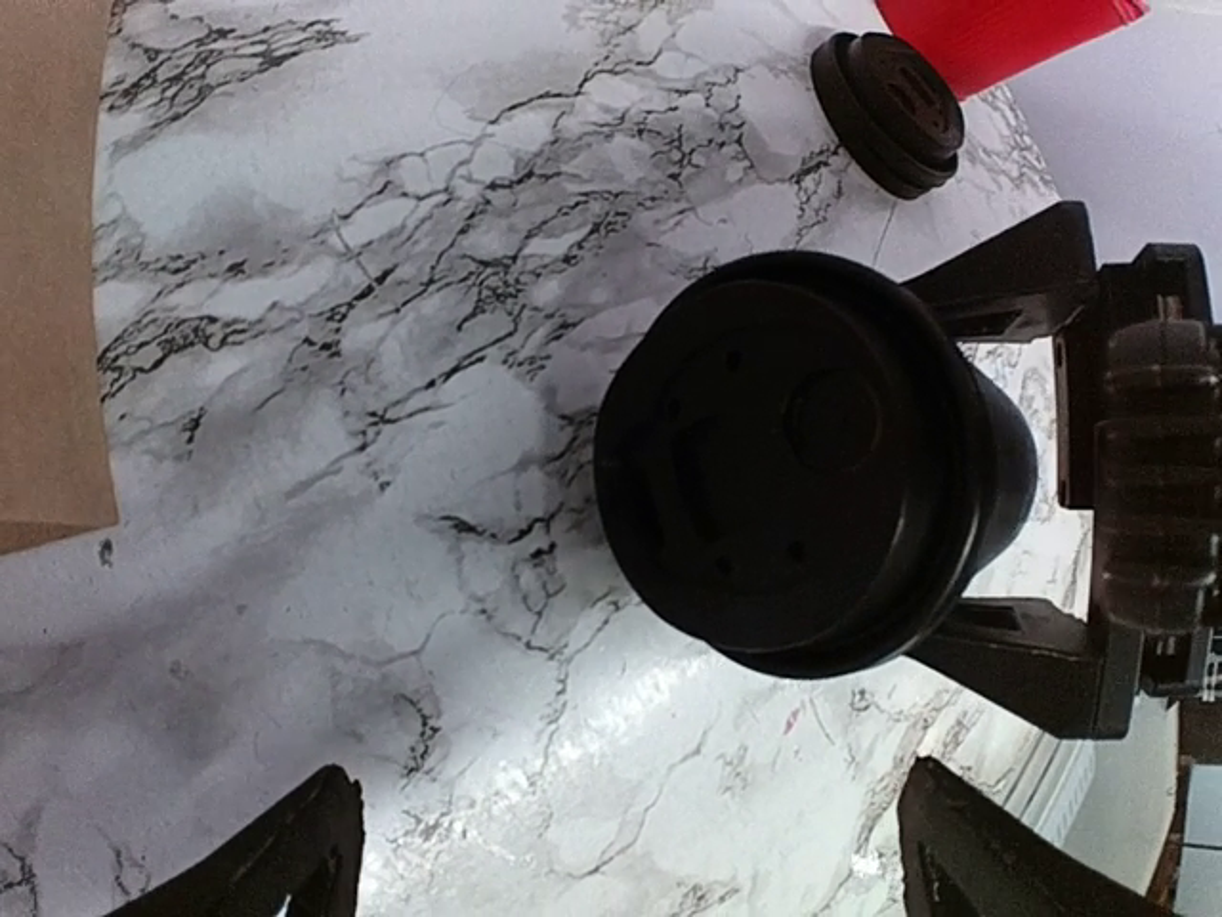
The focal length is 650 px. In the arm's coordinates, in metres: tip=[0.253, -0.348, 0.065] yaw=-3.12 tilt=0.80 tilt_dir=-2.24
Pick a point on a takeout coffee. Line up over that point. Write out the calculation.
Takeout coffee: pixel (812, 488)
Where the gripper would land: (497, 733)
Error right in the image: about 0.031 m
Error up in the image: about 0.051 m
Image right, in the arm's axes = (cos(yaw), sin(yaw)) = (cos(-3.12), sin(-3.12)) = (-1.000, -0.022)
Image up, in the arm's axes = (-sin(yaw), cos(yaw)) = (0.022, -1.000)
Move = error right * image right + error up * image up = 0.031 * (-1.000, -0.022) + 0.051 * (0.022, -1.000) = (-0.030, -0.052) m
Target = tip + move = (0.253, -0.348) + (-0.030, -0.052) = (0.223, -0.400) m
Length of the move = sqrt((-0.030)^2 + (-0.052)^2) = 0.060 m
Lined up before the move (within 0.02 m)? 0.060 >= 0.02, so no
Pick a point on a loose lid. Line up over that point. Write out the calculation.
Loose lid: pixel (890, 111)
Where the gripper would land: (497, 733)
Error right in the image: about 0.158 m
Error up in the image: about 0.227 m
Image right, in the arm's axes = (cos(yaw), sin(yaw)) = (cos(-3.12), sin(-3.12)) = (-1.000, -0.022)
Image up, in the arm's axes = (-sin(yaw), cos(yaw)) = (0.022, -1.000)
Move = error right * image right + error up * image up = 0.158 * (-1.000, -0.022) + 0.227 * (0.022, -1.000) = (-0.153, -0.230) m
Target = tip + move = (0.253, -0.348) + (-0.153, -0.230) = (0.100, -0.578) m
Length of the move = sqrt((-0.153)^2 + (-0.230)^2) = 0.276 m
Lined up before the move (within 0.02 m)? 0.276 >= 0.02, so no
